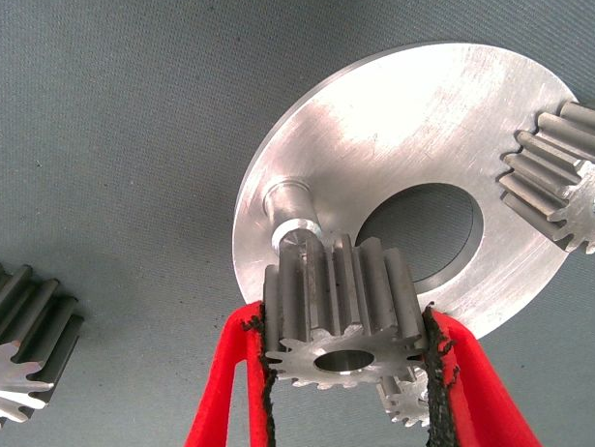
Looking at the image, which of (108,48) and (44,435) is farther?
(44,435)

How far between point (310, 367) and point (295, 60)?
0.084 m

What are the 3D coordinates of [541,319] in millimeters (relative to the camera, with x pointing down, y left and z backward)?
(49, -125, -188)

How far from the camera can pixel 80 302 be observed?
143mm

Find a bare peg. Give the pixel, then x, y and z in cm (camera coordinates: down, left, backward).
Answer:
(290, 211), at (-0.3, 0.2, -10.8)

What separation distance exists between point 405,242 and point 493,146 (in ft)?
0.155

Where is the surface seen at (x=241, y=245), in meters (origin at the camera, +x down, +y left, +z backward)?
(0.008, 0.019, -0.132)

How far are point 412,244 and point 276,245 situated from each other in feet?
0.216

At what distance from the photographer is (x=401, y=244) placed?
0.149m

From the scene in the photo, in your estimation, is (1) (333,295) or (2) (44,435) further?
(2) (44,435)

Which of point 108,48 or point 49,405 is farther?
point 49,405

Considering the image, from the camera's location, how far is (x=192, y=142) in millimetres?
118

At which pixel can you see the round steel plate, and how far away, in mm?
(424, 116), 115 mm

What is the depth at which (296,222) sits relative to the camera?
0.101 m

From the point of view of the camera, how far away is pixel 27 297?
0.129m

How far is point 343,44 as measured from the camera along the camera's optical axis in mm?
109

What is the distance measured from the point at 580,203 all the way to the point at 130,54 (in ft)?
0.439

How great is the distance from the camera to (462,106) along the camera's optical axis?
115 millimetres

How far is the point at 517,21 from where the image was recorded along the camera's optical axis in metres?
0.112
